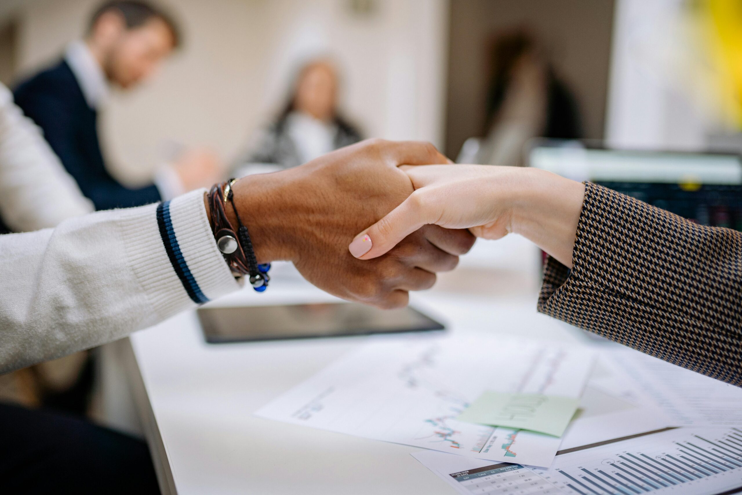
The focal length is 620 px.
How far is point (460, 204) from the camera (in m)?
0.456
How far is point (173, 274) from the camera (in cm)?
46.9
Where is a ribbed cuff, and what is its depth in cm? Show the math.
Pixel: (175, 255)
Opposite edges: (151, 206), (199, 302)
Apparent size = sqrt((199 - 151)^2 + (302 - 206)^2) = 107 px
Real size: about 8.1 cm
Distance from the camera = focal length * real size / apparent size = 620 * 8.1 / 107 = 46.9 cm
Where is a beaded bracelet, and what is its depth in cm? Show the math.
Pixel: (234, 241)
Opposite edges: (211, 186), (259, 292)
Apparent size = sqrt((259 - 211)^2 + (292 - 186)^2) = 116 px
Real size: about 9.1 cm
Distance from the camera = focal length * real size / apparent size = 620 * 9.1 / 116 = 48.6 cm
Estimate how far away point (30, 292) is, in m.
0.434
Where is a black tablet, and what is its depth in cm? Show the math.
Pixel: (309, 320)
Opposite edges: (203, 323), (438, 323)
Apparent size = 438 - 203 = 235 px
Real size: about 24.7 cm
Distance from the camera = focal length * real size / apparent size = 620 * 24.7 / 235 = 65.2 cm
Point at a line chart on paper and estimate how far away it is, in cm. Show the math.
Pixel: (434, 393)
Opposite edges: (256, 414), (582, 384)
Apparent size = sqrt((582 - 256)^2 + (414 - 384)^2) = 327 px
Real size: about 26.2 cm
Distance from the camera = focal length * real size / apparent size = 620 * 26.2 / 327 = 49.7 cm
